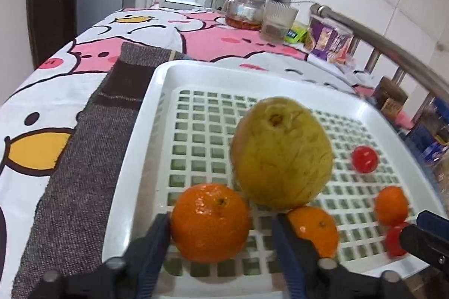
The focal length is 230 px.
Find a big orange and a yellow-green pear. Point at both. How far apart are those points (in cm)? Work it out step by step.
Big orange: pixel (211, 223), depth ≈ 10.6 cm
Yellow-green pear: pixel (282, 153), depth ≈ 11.7 cm
Gap across the image ≈ 5.0 cm
Depth gap = 11.7 - 10.6 = 1.1 cm
Distance = √(gap across the image² + depth gap²) = √(5.0² + 1.1²) = 5.1 cm
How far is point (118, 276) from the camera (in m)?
0.070
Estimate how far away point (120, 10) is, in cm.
58.0
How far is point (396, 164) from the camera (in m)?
0.237
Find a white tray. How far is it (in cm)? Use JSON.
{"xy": [134, 171], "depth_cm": 13.2}
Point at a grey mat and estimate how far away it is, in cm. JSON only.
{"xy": [74, 171], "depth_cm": 15.9}
